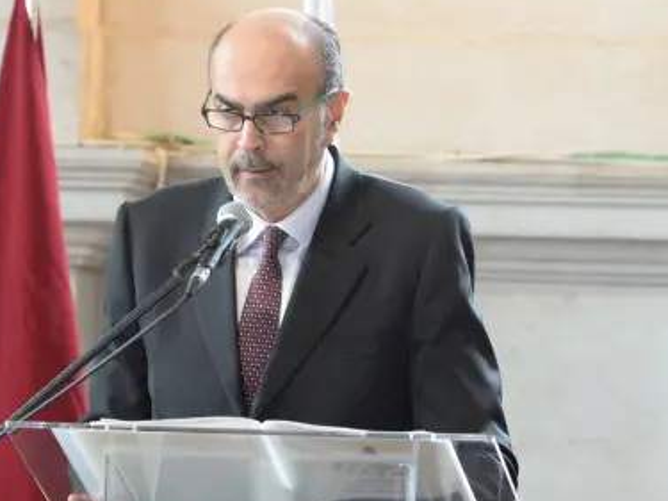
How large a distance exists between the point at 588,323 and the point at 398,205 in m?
3.12

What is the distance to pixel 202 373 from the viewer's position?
5.97 m

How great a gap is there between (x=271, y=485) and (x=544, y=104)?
4.53 meters

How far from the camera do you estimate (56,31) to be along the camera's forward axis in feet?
30.2

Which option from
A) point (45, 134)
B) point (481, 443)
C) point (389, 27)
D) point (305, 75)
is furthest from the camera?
point (389, 27)

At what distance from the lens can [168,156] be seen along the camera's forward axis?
9.15 meters

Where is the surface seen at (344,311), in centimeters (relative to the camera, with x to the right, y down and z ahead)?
(2, 9, 596)

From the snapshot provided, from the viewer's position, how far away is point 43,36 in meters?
9.12

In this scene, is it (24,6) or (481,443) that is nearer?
(481,443)

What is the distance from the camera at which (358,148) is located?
9372 millimetres

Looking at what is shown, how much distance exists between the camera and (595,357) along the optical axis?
919 centimetres

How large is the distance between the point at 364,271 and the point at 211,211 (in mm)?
340

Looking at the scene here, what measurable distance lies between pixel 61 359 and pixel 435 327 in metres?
2.08

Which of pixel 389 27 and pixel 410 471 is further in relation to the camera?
pixel 389 27

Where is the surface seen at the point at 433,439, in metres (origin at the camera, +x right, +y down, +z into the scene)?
(0.12, 0.23, 4.68)

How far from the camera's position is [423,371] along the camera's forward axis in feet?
19.6

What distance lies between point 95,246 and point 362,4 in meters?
0.97

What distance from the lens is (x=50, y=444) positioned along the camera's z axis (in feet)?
16.2

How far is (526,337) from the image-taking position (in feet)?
30.2

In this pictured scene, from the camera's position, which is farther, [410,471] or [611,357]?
[611,357]

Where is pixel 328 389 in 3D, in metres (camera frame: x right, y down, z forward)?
(-0.01, 0.21, 5.92)

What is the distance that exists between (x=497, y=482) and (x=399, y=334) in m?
1.09

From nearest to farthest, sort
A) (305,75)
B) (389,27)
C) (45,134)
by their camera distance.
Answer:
(305,75)
(45,134)
(389,27)
